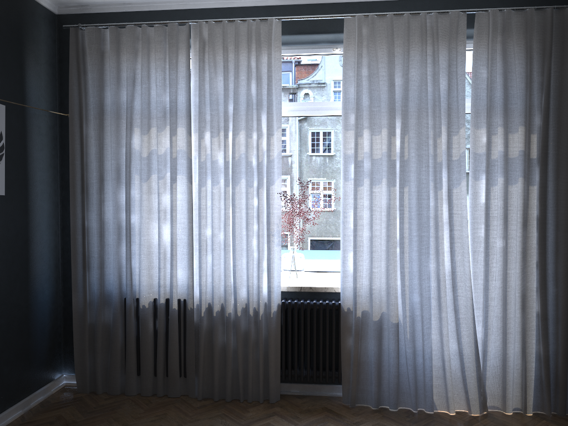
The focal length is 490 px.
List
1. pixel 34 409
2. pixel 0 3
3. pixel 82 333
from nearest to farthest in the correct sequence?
pixel 0 3 < pixel 34 409 < pixel 82 333

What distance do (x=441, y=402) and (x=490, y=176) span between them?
1.61 metres

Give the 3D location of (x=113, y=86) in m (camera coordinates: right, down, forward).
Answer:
(-1.26, -0.99, 3.65)

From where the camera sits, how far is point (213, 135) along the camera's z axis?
3.56 meters

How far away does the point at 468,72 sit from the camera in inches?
148

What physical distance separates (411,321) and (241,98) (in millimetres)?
2002

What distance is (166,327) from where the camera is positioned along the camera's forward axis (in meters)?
3.71

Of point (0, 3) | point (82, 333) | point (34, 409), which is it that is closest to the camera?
point (0, 3)

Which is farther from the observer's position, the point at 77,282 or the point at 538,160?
the point at 77,282

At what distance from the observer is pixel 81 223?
12.2 ft

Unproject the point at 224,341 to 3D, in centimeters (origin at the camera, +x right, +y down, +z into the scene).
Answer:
(-44, 90, 365)

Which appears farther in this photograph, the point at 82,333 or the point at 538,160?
the point at 82,333

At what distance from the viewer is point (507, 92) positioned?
3.34m

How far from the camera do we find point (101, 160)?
370cm

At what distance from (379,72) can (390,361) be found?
2037 millimetres

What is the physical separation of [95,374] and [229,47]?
2.67 metres

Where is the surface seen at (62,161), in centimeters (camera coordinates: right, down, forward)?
(-176, -47, 391)

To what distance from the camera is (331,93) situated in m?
3.88

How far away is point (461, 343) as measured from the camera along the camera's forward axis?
11.1ft

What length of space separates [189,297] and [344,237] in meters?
1.22

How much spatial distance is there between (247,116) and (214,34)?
65cm

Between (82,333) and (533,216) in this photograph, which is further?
(82,333)

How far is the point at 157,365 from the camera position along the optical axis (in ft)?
12.1
